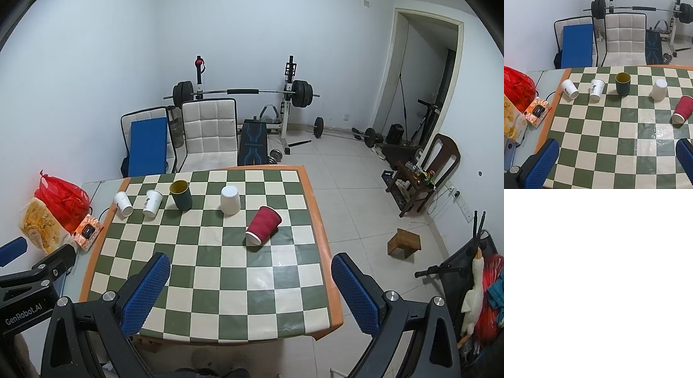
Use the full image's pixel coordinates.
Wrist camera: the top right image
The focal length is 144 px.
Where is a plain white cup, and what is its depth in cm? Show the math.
Position in the image: (659, 89)
Endpoints: (655, 101), (663, 78)
Size in pixels = √((663 − 655)² + (101 − 78)²) = 24 px
Real size ≈ 11.5 cm
Depth = focal length × real size / size in pixels = 144 × 11.5 / 24 = 69.0 cm
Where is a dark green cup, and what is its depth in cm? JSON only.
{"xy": [623, 83], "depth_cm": 62.4}
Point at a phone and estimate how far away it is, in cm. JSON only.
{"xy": [508, 157], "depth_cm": 50.4}
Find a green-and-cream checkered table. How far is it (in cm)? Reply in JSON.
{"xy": [634, 149], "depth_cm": 54.3}
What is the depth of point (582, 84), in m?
0.767
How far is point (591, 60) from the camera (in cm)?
123.2
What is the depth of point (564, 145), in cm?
56.0
